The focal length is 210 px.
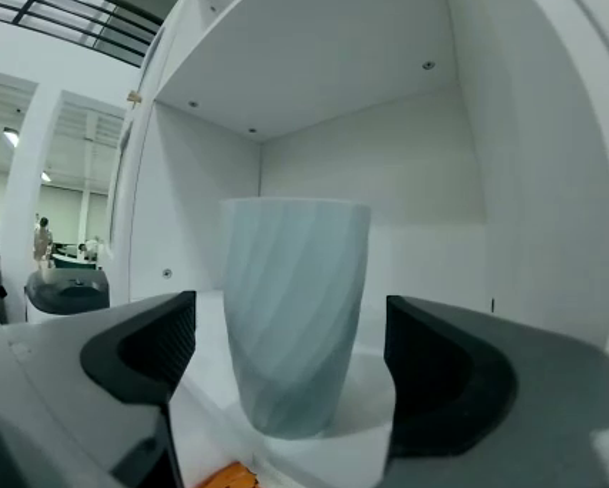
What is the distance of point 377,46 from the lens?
0.158 m

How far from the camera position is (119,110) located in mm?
1191

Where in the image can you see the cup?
(294, 310)

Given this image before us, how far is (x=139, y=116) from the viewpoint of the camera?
237 millimetres

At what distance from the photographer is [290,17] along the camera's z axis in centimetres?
12.7

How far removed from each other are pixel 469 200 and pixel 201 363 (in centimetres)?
31.1

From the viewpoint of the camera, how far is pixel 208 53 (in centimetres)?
16.3

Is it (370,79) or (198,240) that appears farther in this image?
(198,240)

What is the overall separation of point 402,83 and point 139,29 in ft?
9.008

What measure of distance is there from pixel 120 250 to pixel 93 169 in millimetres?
4231

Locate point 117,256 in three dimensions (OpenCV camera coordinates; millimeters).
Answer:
(-261, 29, 250)

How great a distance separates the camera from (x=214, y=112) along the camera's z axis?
0.943 ft

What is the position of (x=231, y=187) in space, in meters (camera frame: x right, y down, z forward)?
(-0.134, -0.100, 0.372)

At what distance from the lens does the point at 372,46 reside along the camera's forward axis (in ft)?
0.521

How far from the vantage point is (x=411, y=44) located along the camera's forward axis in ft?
0.492

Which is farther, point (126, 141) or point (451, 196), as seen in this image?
point (126, 141)

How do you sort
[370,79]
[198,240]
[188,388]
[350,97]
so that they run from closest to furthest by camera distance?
[188,388], [370,79], [350,97], [198,240]

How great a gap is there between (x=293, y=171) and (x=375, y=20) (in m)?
0.269
